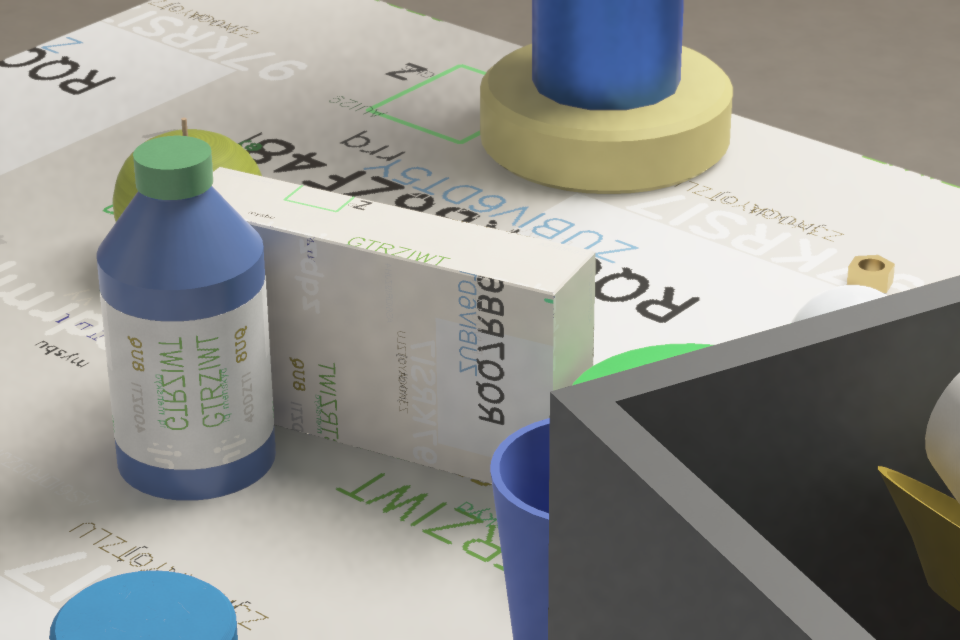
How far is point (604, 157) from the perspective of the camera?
1.173 metres

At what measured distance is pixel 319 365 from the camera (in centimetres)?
97.4

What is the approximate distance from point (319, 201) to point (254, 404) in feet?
0.293

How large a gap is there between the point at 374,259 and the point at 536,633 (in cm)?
19.6

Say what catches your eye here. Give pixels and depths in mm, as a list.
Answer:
- nut (871, 272): 1093 mm

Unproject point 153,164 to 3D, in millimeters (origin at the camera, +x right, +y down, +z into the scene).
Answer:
(-124, -59, 903)

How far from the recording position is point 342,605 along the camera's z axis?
35.08 inches

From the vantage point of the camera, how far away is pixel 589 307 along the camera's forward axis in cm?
94.0

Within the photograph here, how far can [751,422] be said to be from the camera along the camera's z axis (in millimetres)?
719

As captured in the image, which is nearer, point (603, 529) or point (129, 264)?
point (603, 529)

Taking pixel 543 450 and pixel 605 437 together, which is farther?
pixel 543 450

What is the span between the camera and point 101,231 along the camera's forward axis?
115.7 centimetres

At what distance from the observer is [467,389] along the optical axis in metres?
0.943

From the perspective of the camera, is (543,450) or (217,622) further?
(543,450)

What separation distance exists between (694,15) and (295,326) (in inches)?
91.52

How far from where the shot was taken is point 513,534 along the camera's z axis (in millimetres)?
784

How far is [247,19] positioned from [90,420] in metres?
0.441

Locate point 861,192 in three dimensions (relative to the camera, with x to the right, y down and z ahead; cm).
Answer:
(19.1, -6.4, 118.7)
